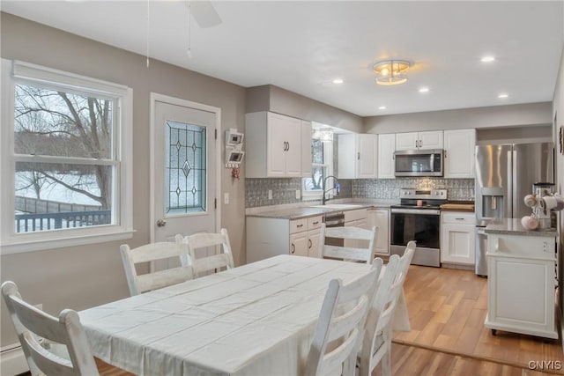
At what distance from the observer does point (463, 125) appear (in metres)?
5.86

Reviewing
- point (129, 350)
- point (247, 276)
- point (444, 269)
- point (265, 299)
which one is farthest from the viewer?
point (444, 269)

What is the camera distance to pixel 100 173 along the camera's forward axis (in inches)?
122

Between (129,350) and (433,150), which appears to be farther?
(433,150)

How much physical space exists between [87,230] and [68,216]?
175 millimetres

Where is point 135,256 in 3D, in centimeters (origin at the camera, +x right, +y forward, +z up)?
(-77, 205, -36)

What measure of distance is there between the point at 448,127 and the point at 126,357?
18.9 feet

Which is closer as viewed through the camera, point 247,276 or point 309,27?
point 247,276

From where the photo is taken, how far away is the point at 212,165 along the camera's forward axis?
4.06 meters

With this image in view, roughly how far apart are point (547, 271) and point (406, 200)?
3.54 m

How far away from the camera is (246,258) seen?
4.47 m

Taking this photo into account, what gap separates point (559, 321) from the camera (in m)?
3.19

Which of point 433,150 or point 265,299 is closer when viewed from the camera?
point 265,299

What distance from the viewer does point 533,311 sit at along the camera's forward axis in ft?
10.1

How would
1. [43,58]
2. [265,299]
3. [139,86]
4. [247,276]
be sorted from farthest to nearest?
[139,86], [43,58], [247,276], [265,299]

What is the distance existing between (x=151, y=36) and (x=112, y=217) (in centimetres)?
145

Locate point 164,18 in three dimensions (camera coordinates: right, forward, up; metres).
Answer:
(-0.78, 2.60, 1.13)

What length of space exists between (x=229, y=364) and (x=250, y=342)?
0.15m

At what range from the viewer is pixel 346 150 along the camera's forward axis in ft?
21.9

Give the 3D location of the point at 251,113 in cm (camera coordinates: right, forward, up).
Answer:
(-35, 449, 86)

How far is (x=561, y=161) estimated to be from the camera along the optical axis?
131 inches

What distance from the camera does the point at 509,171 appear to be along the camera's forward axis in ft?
16.5

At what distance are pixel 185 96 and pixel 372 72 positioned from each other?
6.09ft
